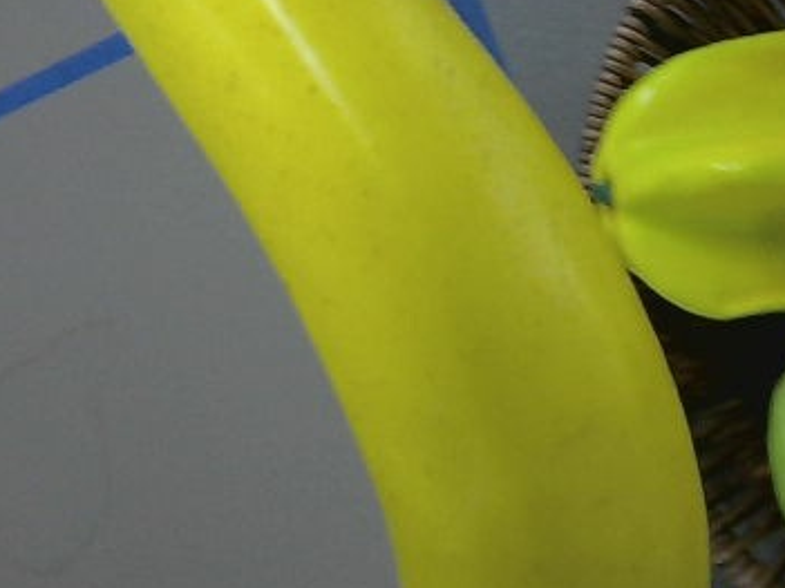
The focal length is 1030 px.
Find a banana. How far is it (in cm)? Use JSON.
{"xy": [423, 220], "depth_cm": 11.4}
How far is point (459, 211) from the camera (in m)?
0.115
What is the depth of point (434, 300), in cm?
11.4
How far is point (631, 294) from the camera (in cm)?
12.6
